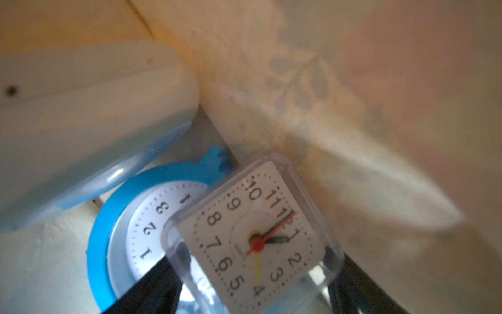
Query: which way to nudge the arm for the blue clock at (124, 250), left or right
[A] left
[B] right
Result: A
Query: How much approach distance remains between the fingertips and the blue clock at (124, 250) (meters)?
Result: 0.012 meters
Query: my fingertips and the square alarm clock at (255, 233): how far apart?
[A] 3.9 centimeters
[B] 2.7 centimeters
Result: B
